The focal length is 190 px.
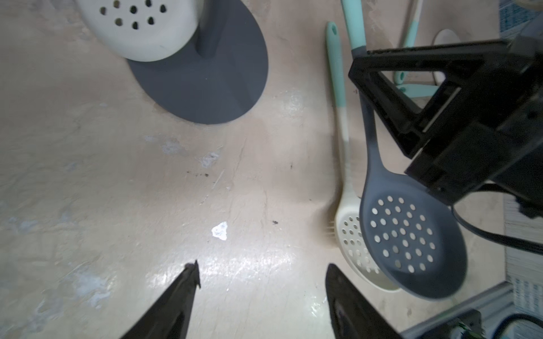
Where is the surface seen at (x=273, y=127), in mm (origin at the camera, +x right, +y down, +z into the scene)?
(13, -39, 218)

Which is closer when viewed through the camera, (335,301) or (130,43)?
(335,301)

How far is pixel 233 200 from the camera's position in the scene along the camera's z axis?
0.652ft

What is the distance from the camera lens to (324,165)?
0.801 ft

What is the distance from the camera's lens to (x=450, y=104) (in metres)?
0.109

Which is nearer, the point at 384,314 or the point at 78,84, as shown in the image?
the point at 78,84

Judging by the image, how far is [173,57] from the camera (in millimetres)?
174

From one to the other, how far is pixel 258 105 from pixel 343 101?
115mm

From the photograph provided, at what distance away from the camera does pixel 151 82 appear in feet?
0.550

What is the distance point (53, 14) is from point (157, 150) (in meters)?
0.121

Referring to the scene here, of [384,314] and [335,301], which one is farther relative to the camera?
[384,314]

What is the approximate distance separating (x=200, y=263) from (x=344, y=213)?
0.179 metres

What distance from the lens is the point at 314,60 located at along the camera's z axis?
0.243m

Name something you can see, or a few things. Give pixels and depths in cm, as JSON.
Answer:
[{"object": "grey skimmer", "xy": [411, 235], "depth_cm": 16.7}]

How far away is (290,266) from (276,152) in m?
0.126

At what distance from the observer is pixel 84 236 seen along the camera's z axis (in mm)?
151

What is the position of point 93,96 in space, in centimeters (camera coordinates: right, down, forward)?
(-13.8, -5.2, 15.5)

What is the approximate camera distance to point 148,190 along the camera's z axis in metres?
0.169
